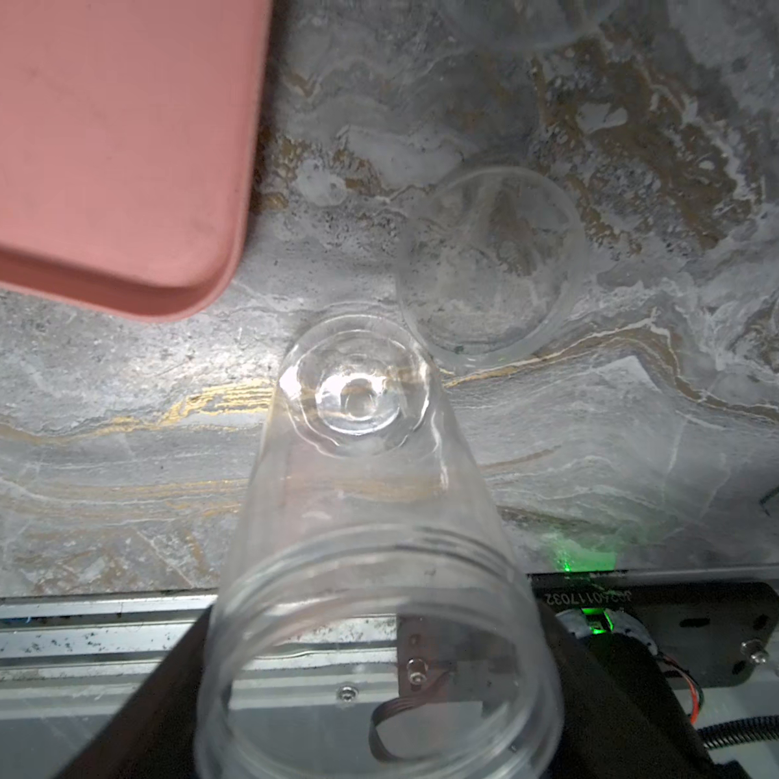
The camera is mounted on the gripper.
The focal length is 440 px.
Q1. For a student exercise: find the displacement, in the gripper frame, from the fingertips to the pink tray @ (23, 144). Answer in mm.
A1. 114 millimetres to the left, then 89 millimetres up, then 91 millimetres forward

